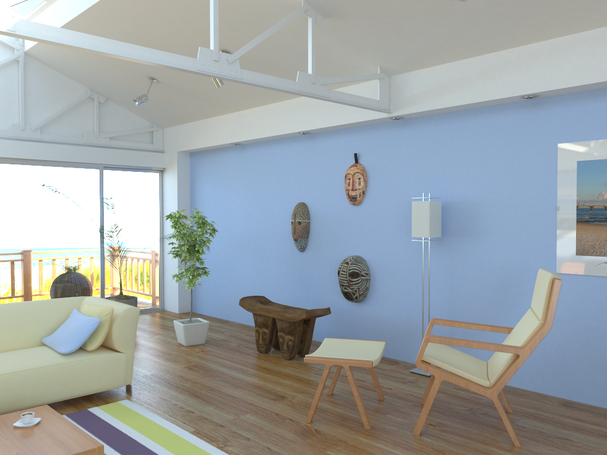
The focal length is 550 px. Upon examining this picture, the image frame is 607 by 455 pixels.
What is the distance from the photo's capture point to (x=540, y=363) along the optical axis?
409 cm

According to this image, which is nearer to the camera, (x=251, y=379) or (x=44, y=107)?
(x=251, y=379)

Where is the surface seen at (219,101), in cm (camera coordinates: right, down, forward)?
(-96, -144, 630)

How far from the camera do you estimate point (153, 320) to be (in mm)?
6982

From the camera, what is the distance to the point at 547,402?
3.89 metres

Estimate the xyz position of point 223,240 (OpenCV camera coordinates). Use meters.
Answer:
(-1.03, 0.17, 7.04)

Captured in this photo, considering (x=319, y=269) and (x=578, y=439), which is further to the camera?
(x=319, y=269)

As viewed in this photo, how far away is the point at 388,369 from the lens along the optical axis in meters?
4.72

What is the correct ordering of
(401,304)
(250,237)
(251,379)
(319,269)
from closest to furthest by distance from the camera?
(251,379)
(401,304)
(319,269)
(250,237)

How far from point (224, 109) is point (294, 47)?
1901mm

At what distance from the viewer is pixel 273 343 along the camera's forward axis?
17.9 feet

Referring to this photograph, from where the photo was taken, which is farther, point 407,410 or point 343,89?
point 343,89

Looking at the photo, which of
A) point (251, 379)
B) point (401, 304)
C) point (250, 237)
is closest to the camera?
point (251, 379)

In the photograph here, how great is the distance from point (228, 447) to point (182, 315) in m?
4.35

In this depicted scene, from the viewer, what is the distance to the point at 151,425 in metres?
3.44

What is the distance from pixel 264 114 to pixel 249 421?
3.57 metres

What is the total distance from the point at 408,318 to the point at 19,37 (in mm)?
3685

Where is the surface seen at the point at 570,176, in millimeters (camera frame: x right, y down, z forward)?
(1901, -364, 3906)

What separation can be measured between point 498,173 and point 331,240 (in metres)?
1.91

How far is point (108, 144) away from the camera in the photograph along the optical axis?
7.14 metres

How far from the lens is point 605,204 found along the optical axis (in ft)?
12.3

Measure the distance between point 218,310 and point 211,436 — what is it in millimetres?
3870

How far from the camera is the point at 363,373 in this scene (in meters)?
4.61
